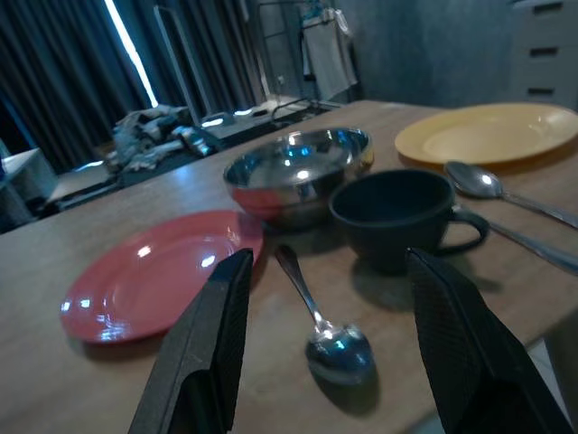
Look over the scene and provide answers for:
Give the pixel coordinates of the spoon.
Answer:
(330, 339)

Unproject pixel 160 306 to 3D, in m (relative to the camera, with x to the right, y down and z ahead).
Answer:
(-0.122, 0.086, 0.339)

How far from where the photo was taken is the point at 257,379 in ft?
0.808

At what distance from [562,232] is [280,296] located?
0.238 metres

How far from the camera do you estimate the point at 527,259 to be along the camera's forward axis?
0.924 feet

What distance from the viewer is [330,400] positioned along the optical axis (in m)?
0.220

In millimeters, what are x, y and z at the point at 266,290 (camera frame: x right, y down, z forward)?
(-21, 69, 328)

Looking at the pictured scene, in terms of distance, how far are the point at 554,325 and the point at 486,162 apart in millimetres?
232

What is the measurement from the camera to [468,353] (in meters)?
0.070

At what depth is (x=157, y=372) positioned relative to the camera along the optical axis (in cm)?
6.5

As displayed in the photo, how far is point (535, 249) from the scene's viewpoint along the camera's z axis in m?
0.287

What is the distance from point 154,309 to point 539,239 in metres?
0.339

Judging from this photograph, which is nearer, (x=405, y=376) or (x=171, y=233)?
(x=405, y=376)

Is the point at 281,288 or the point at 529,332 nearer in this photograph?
the point at 529,332

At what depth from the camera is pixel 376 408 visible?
208 mm

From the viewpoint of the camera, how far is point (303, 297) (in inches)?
12.03

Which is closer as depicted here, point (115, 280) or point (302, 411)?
point (302, 411)

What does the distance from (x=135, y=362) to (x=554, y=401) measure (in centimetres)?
29.8
